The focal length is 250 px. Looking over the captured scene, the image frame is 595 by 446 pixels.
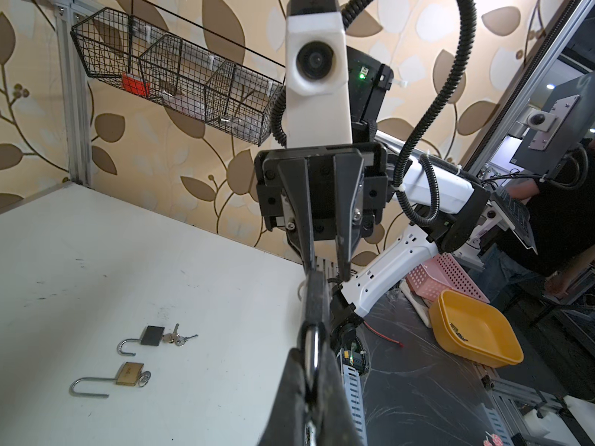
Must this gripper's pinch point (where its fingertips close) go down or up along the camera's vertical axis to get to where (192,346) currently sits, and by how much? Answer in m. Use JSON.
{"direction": "down", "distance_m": 0.166}

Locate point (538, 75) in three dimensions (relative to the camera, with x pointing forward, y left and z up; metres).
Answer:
(0.529, -0.547, 0.314)

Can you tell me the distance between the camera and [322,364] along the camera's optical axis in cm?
8.1

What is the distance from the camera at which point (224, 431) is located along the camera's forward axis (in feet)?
1.28

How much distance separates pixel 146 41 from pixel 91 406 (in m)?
0.67

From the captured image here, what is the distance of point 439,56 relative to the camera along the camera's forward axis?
0.56 metres

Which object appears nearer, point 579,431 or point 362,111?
point 362,111

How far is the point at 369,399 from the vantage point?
1.630ft

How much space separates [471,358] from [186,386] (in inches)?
28.19

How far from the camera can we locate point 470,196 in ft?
1.30

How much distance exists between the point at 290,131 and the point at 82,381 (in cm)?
47.0

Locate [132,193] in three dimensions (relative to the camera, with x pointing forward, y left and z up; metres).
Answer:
(0.810, 0.513, 0.085)

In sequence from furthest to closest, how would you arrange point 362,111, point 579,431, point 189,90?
point 579,431 > point 189,90 > point 362,111

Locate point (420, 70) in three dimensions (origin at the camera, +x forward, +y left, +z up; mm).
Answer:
(577, -295, 341)

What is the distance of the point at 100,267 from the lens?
1.799 ft

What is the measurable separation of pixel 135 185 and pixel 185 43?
0.42 m

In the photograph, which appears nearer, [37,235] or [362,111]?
[362,111]

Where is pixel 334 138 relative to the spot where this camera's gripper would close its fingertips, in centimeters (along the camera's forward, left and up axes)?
(8.6, -2.3, 10.9)

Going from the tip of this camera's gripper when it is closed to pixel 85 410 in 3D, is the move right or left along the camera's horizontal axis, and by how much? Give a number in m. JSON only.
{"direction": "left", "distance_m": 0.299}

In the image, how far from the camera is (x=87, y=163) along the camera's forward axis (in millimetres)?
767

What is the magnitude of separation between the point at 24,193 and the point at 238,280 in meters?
0.56

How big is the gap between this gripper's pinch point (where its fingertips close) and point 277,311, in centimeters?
53.5

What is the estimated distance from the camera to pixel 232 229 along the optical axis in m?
0.83

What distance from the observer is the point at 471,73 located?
566mm

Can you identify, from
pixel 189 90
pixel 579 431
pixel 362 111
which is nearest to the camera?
pixel 362 111

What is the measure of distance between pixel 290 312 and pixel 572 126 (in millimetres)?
712

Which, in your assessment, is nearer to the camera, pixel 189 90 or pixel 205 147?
pixel 189 90
